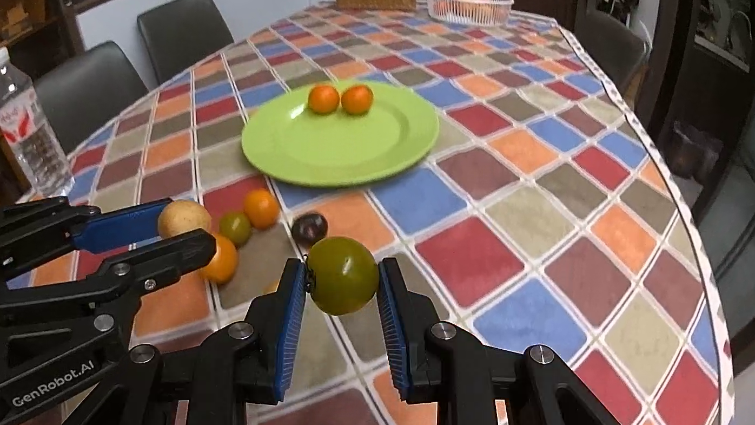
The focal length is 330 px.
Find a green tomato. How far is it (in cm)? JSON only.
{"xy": [343, 269], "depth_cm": 10.9}
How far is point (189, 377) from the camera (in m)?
0.063
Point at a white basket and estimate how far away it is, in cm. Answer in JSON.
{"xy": [460, 6], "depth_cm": 76.8}
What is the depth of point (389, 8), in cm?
93.8
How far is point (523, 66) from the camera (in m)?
0.533
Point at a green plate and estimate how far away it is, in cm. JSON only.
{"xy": [289, 143], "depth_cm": 37.0}
